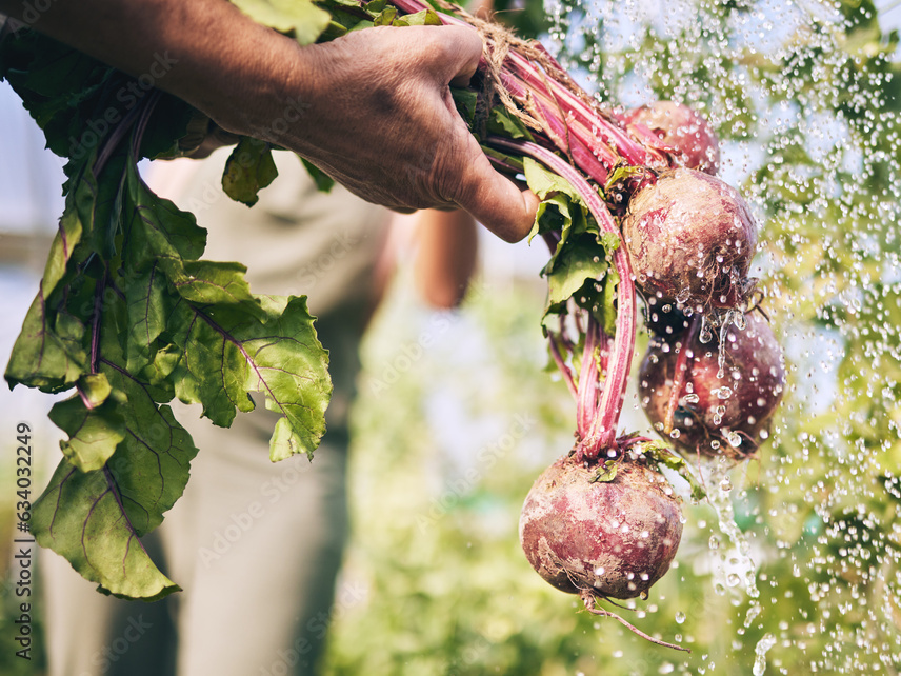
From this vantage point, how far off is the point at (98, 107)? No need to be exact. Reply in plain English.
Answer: 343 millimeters, roughly.
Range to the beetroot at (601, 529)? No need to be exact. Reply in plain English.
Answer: 347 millimeters from the camera.
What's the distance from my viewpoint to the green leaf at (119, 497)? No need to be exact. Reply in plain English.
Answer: I'd say 333 millimeters.
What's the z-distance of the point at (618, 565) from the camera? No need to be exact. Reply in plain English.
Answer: 347 millimeters from the camera.
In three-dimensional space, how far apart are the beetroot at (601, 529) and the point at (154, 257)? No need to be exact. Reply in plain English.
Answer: 225 millimeters
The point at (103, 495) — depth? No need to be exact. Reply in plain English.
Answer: Close to 332 millimeters.
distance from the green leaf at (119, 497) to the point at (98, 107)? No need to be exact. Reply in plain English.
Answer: Approximately 169 millimeters.
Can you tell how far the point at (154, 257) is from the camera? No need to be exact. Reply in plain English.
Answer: It's roughly 334 millimeters from the lens.
